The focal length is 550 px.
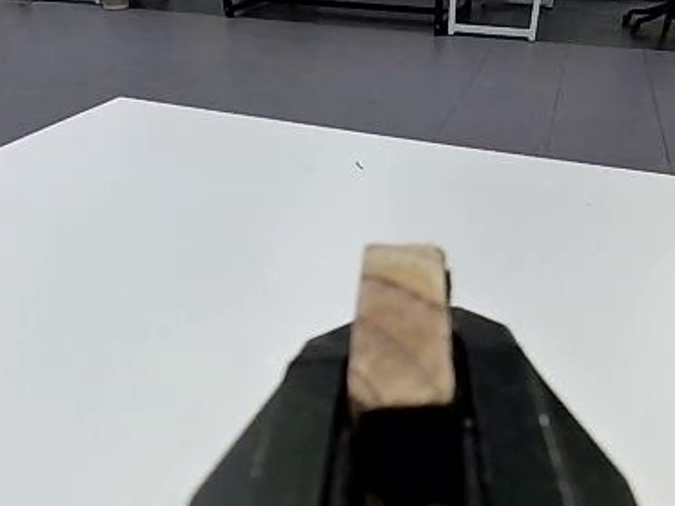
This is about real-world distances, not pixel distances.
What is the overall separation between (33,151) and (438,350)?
1.760 ft

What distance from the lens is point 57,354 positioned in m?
0.293

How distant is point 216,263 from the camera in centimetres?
36.2

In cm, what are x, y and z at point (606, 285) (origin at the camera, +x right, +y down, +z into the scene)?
(16.6, 2.0, 32.7)

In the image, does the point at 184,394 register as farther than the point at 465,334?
Yes

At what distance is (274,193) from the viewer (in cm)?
44.3

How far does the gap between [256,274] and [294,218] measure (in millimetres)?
72

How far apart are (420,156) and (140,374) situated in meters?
0.311

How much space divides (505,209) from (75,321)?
29.6 cm

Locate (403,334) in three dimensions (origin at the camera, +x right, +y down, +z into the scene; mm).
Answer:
(9, 11, 72)

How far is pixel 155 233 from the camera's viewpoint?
39.6 centimetres

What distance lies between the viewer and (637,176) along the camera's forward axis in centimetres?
45.0

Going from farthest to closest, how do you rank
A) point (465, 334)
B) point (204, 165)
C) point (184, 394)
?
point (204, 165), point (184, 394), point (465, 334)

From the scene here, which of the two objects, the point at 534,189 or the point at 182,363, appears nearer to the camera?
the point at 182,363

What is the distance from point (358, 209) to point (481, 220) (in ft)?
0.301

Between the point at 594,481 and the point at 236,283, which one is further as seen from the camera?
the point at 236,283

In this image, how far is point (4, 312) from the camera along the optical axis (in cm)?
32.5

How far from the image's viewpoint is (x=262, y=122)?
567 millimetres

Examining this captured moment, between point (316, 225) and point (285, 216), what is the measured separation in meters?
0.027

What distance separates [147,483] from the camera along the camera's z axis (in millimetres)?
225

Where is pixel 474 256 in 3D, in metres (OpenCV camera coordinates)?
(0.091, 0.002, 0.359)

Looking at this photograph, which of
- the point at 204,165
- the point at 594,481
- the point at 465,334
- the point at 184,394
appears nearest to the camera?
the point at 594,481

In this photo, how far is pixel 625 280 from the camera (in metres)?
0.332
